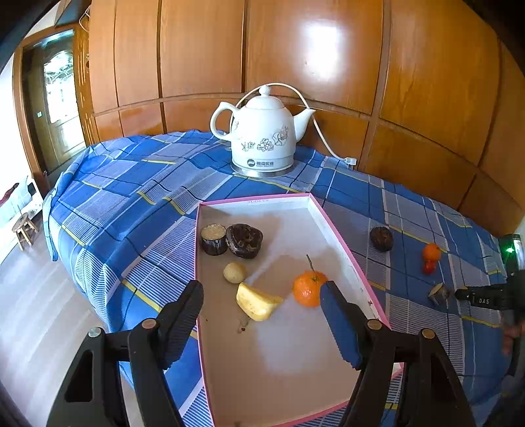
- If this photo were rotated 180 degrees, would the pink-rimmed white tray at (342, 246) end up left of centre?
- Yes
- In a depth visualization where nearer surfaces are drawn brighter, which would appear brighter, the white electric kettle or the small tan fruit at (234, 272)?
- The small tan fruit
